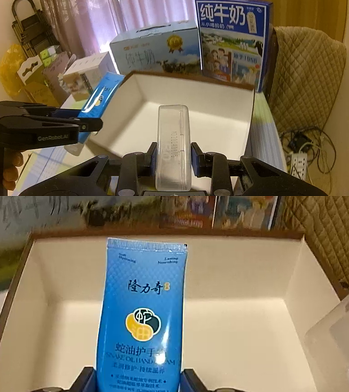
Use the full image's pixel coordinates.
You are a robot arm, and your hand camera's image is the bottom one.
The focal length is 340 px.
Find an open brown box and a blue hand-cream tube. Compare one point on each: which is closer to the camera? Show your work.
Open brown box: at (304, 295), depth ≈ 39.6 cm
Blue hand-cream tube: at (141, 341), depth ≈ 15.2 cm
Comparison: 15.2 < 39.6
Closer: blue hand-cream tube
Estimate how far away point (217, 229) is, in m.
0.389
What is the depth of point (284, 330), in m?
0.423
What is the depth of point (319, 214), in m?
0.691
